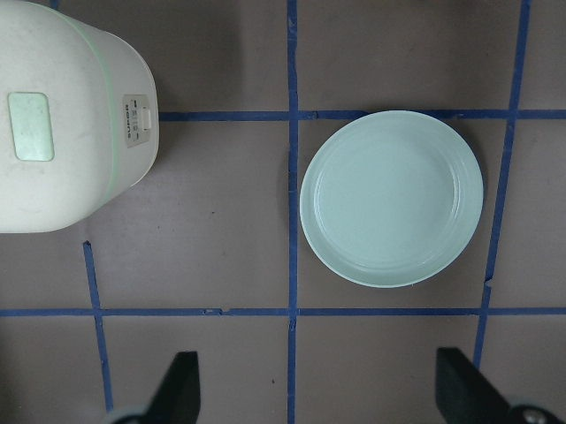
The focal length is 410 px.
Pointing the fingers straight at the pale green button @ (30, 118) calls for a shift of 18.0cm left and 11.0cm up.
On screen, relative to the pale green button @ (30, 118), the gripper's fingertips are lower.
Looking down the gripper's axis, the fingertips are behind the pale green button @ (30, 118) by 12.0cm.
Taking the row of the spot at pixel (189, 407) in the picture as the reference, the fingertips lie above it.
